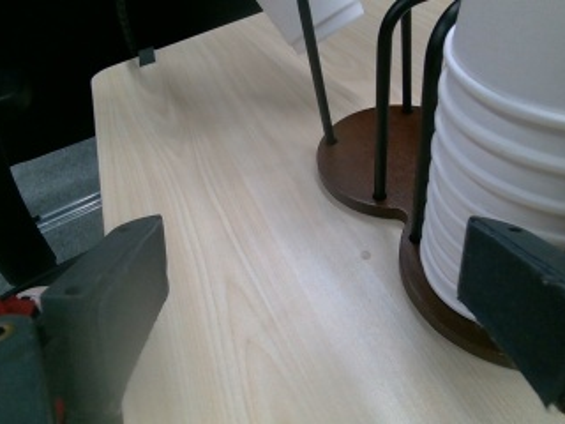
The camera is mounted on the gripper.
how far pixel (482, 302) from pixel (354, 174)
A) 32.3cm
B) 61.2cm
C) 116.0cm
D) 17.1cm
D
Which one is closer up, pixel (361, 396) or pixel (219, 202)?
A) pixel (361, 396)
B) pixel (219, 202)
A
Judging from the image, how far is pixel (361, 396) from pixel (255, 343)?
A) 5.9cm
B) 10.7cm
A
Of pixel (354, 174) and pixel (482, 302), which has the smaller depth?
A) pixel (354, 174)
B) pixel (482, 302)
B
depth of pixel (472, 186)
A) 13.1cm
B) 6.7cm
A
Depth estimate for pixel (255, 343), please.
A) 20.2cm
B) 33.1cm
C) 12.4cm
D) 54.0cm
A
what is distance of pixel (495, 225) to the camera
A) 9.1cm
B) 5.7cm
A
